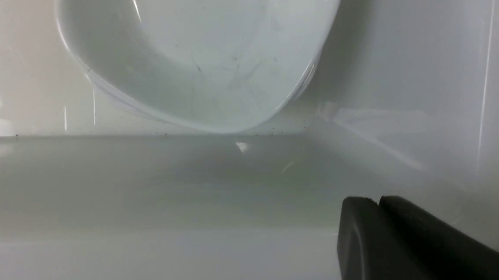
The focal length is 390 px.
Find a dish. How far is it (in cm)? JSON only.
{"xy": [210, 53], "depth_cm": 20.3}
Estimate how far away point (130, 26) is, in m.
0.194
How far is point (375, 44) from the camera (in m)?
0.220
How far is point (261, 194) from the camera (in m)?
0.195
